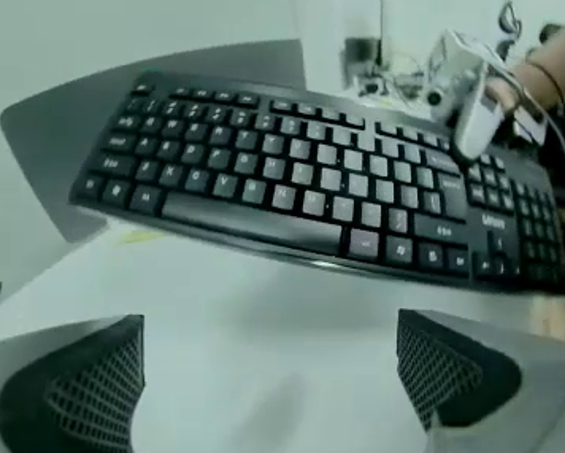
point column 129, row 231 further than 70 centimeters from cam
(a) No (b) Yes
=> (a) No
How far is point column 91, row 115 from where the picture was taken?
(a) 27.7 centimeters (b) 49.7 centimeters
=> (a) 27.7 centimeters
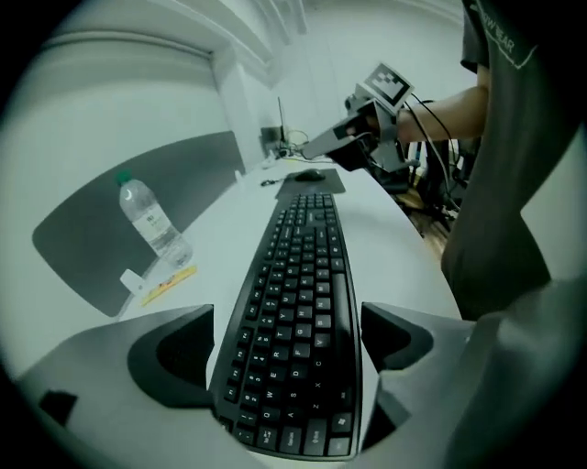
point column 382, row 234 further than 50 centimeters from cam
(a) Yes (b) No
=> (b) No
How far is point column 258, row 234 from where the picture was taken?
(a) 28.1 centimeters (b) 44.6 centimeters
=> (a) 28.1 centimeters
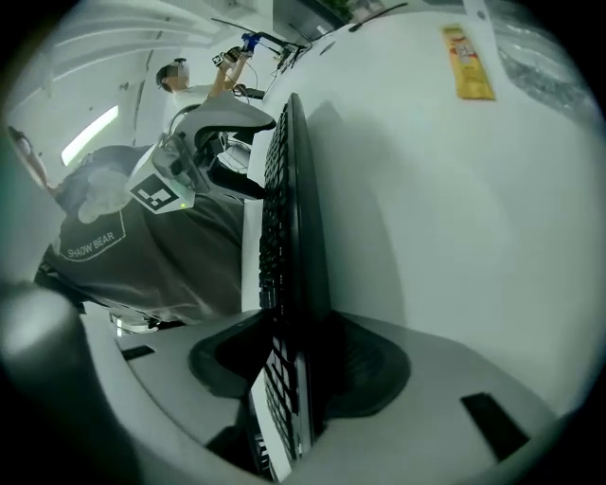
point column 353, row 161 further than 24 centimeters from cam
(a) No (b) Yes
=> (a) No
How far is point column 368, row 192 from where the picture was taken?
(a) 9.1 centimeters (b) 6.2 centimeters
=> (a) 9.1 centimeters
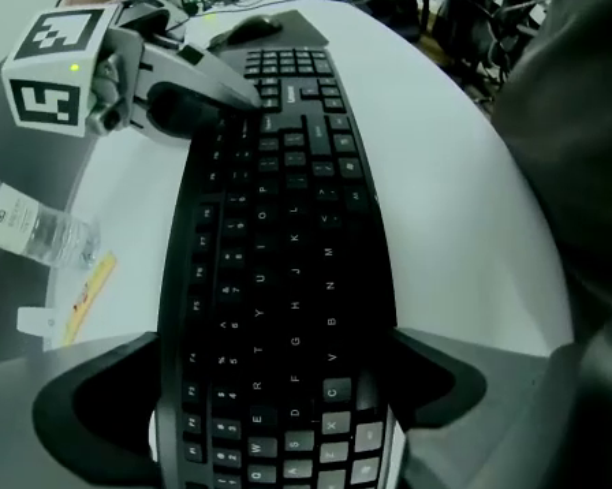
point column 152, row 245 further than 10 centimeters from cam
(a) No (b) Yes
=> (b) Yes
How far is point column 100, row 271 from where the picture was taken?
(a) 16.5 centimeters (b) 72.5 centimeters (c) 152.2 centimeters (d) 34.6 centimeters
=> (a) 16.5 centimeters
